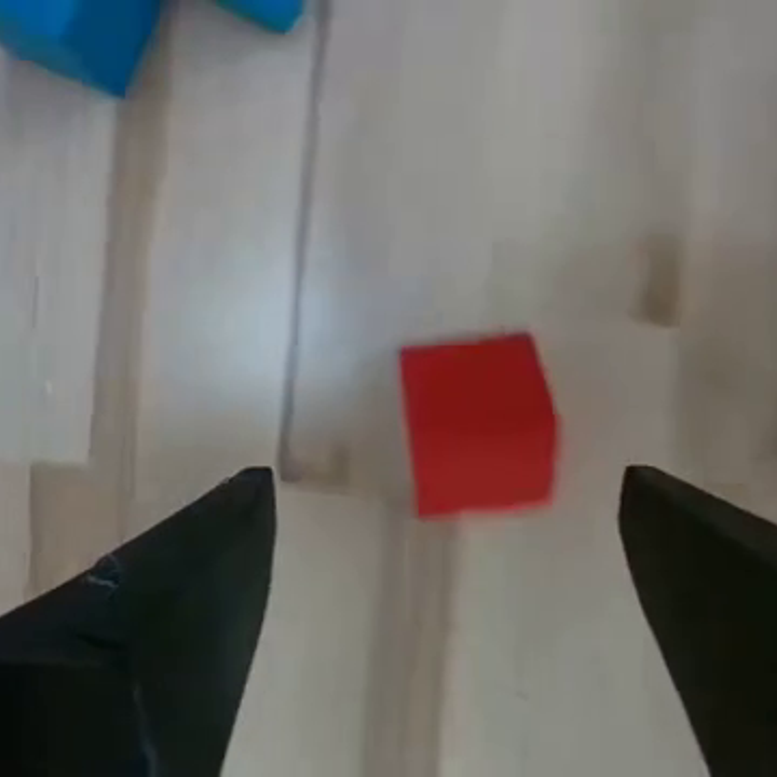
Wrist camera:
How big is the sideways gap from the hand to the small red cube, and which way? 0.5 centimeters right
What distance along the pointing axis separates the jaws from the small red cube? ~4.1 centimeters
